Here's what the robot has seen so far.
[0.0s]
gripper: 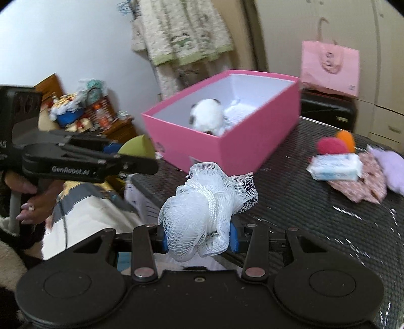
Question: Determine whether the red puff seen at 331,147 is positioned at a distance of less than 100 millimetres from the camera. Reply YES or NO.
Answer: NO

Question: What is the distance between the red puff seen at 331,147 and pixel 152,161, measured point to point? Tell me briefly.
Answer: ~289 millimetres

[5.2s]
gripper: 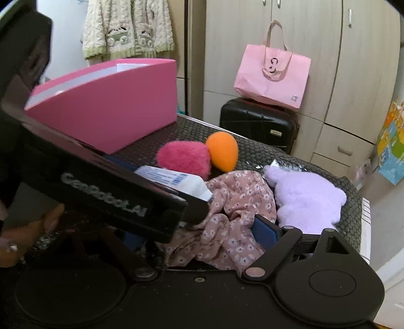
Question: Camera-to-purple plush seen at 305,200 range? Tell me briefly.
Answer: Approximately 145 millimetres.

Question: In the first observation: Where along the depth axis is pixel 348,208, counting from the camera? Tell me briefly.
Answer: Around 212 millimetres.

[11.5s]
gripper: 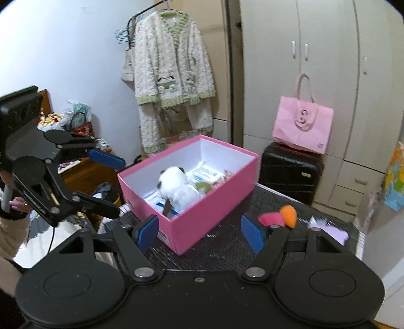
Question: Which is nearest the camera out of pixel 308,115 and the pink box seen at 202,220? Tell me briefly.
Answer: That would be the pink box seen at 202,220.

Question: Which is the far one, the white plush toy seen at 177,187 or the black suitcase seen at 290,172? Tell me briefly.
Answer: The farther one is the black suitcase.

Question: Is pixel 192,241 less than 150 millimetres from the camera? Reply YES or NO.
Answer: NO

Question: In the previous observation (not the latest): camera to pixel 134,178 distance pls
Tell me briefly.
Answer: Around 86 millimetres.

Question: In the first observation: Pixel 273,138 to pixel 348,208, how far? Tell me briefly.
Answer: Around 183 millimetres.

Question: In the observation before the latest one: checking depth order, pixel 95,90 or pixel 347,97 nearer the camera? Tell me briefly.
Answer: Pixel 95,90 is closest.

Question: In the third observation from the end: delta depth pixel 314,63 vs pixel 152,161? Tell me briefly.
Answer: Around 511 millimetres deeper.

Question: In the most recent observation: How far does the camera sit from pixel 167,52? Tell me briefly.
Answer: It's 948 millimetres away.

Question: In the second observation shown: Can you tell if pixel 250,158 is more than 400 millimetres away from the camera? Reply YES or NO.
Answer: NO

